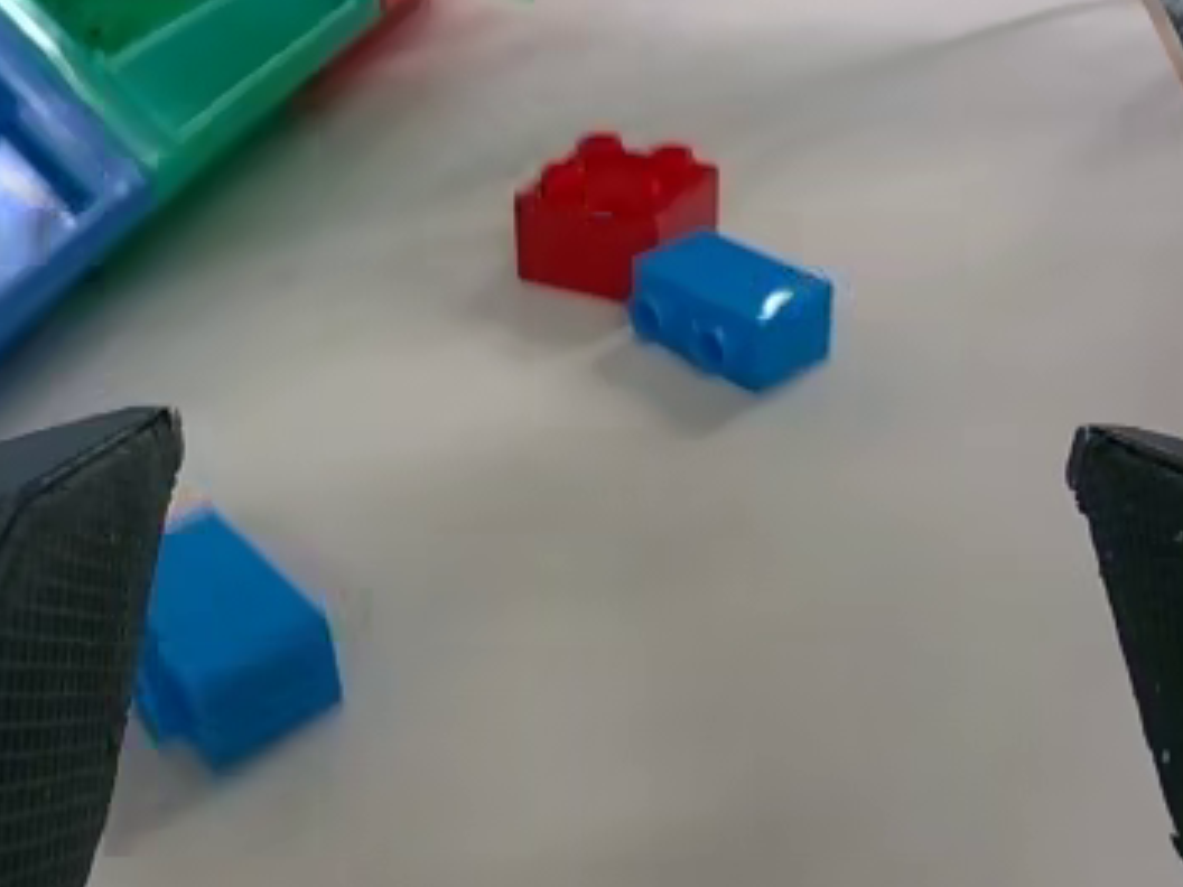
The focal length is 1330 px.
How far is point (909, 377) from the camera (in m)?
0.24
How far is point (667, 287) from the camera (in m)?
0.25
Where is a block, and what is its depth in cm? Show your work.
Position in the image: (717, 304)
Edges: (638, 273), (827, 350)
Size in the image = sqrt((827 - 638)^2 + (350 - 273)^2) = 204 px
Physical size ≈ 3.8 cm
Distance = focal length * physical size / size in the image = 1330 * 3.8 / 204 = 24.8 cm
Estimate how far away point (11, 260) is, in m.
0.23
